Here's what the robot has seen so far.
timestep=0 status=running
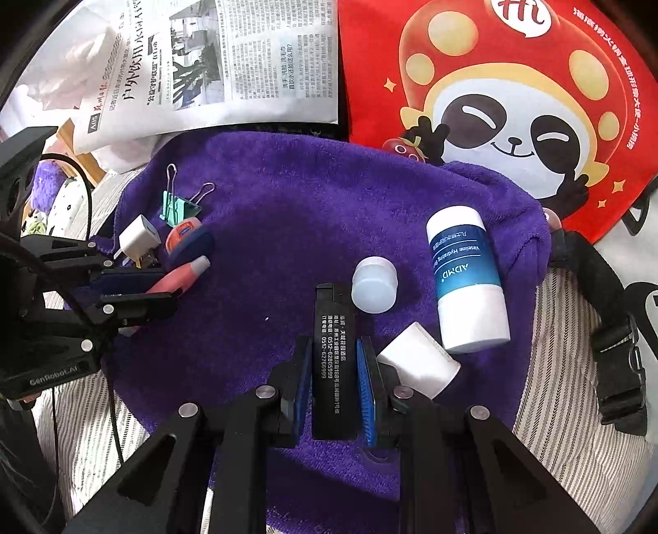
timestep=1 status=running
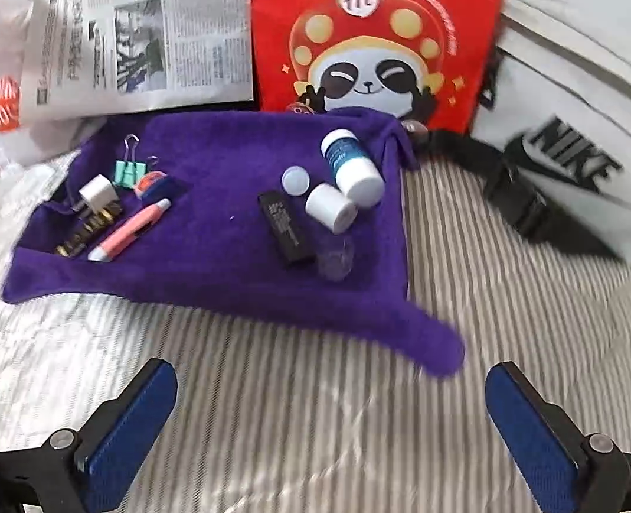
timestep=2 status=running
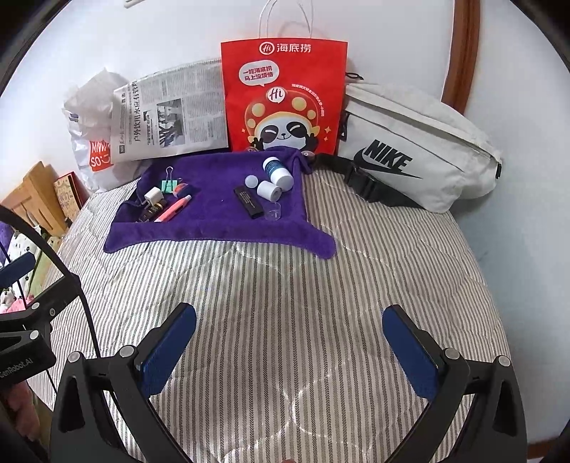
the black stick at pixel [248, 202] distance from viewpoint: 34.9 cm
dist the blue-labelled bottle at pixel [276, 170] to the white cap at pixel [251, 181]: 4.9 cm
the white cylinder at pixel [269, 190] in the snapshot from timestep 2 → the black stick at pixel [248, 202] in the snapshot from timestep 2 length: 3.9 cm
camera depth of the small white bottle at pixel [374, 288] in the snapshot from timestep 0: 12.0 cm
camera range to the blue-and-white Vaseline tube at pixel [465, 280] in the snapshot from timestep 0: 10.5 cm
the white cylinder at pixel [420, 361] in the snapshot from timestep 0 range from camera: 9.7 cm
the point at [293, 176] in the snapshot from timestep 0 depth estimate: 17.9 cm
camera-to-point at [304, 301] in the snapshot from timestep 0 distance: 14.2 cm
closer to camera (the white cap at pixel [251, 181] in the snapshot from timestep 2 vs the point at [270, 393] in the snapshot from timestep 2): The point at [270, 393] in the snapshot from timestep 2
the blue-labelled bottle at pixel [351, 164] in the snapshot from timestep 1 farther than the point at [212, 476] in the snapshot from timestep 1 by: 10.8 cm
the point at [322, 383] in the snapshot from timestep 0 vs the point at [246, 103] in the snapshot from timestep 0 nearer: The point at [322, 383] in the snapshot from timestep 0
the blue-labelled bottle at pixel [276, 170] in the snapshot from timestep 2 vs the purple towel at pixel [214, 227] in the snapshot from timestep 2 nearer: The purple towel
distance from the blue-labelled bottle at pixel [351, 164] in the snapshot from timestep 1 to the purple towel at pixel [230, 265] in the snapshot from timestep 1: 12.6 cm
